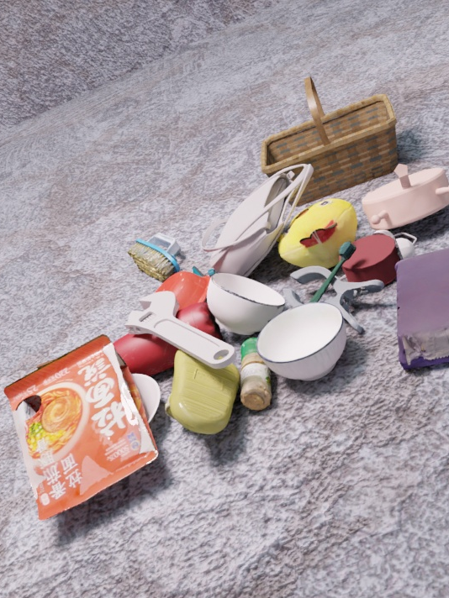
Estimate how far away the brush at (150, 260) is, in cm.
140.6
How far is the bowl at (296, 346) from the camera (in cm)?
99.1
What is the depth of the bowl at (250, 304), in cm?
111.6
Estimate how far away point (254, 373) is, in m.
0.989
